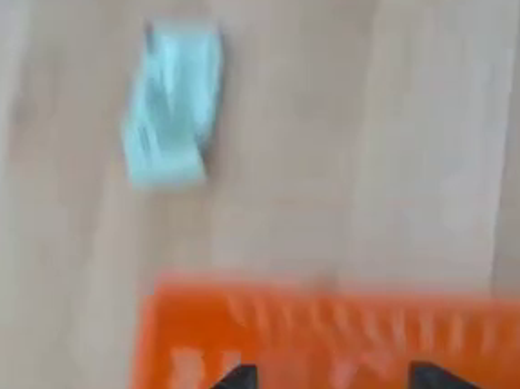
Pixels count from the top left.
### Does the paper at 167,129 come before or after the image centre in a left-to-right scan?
before

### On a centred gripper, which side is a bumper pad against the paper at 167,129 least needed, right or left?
right

